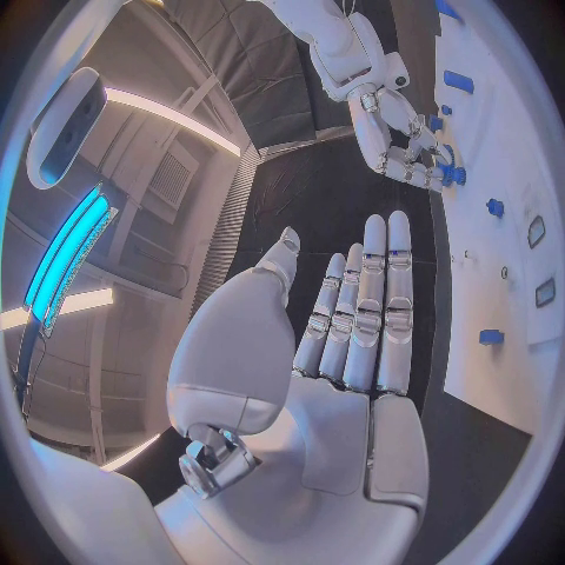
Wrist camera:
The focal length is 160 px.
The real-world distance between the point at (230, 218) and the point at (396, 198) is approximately 4.7 feet.
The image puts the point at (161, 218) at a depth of 4.8 feet.
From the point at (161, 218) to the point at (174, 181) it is 1.3 feet.
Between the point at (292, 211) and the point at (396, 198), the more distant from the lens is the point at (292, 211).
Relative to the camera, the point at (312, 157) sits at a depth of 3.5 feet.
